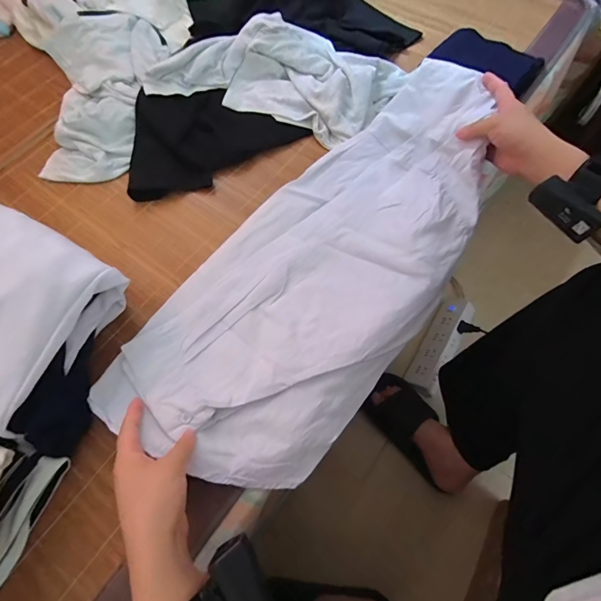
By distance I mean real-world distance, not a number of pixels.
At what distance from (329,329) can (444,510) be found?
0.502 metres

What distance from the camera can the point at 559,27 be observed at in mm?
660

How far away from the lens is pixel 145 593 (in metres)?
0.254

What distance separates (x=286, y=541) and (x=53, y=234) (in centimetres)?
61.9

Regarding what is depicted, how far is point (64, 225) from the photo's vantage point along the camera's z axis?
50.6cm

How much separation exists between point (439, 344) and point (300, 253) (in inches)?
16.86

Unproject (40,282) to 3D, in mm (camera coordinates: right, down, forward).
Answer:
(-251, -18, 346)

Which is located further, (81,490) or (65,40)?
(65,40)

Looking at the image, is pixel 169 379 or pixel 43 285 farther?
pixel 169 379

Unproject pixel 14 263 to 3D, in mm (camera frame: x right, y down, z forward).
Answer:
(-273, -36, 342)

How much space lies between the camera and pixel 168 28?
0.654 metres

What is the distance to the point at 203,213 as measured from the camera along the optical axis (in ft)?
1.668

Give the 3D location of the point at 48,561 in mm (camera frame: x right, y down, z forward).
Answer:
(-246, 255, 350)

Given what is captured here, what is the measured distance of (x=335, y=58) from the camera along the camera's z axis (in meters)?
0.576

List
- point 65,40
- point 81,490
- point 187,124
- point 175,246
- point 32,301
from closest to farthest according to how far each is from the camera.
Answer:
point 32,301 < point 81,490 < point 175,246 < point 187,124 < point 65,40

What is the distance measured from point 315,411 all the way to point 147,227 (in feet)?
1.108

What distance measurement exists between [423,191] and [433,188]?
1.5cm

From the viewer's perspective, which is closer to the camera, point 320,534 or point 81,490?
point 81,490

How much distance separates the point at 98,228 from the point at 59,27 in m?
0.394

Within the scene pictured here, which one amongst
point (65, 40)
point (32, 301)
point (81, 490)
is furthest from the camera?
point (65, 40)

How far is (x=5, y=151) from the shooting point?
56.3 cm

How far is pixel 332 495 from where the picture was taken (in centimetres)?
71.2

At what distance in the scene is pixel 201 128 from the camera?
0.542m
